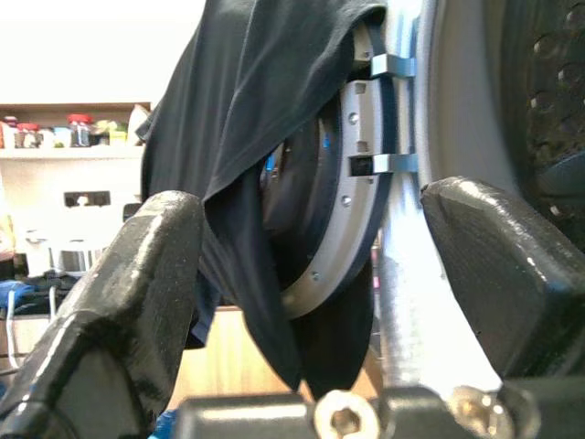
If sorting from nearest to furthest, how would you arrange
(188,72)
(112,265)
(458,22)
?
(112,265) < (458,22) < (188,72)

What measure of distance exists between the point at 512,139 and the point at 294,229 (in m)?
0.203

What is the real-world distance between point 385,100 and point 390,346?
205 mm

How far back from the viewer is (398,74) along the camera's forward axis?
0.303 meters

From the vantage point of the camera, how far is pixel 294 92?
32.1 centimetres

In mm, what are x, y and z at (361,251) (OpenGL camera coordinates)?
(61, -32, -328)

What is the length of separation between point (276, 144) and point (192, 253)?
248 millimetres

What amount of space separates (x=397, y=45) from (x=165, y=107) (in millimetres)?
337

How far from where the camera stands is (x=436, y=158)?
287mm

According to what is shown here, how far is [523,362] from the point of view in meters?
0.065

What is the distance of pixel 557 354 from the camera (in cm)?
6.0

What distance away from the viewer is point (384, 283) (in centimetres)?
32.3

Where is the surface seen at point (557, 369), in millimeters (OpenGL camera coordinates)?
(43, -25, -61)

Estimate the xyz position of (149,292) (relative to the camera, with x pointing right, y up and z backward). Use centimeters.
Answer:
(-2.3, -1.3, -6.0)

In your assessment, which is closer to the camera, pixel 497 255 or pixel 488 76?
pixel 497 255

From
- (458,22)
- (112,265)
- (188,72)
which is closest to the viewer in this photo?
(112,265)

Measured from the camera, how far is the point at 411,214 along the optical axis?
0.303 m

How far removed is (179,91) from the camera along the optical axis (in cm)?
49.1

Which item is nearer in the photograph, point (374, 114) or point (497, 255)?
point (497, 255)

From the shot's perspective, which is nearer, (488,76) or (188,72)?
(488,76)

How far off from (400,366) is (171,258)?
0.906ft

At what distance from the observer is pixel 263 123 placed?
0.330 meters

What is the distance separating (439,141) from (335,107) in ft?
0.303
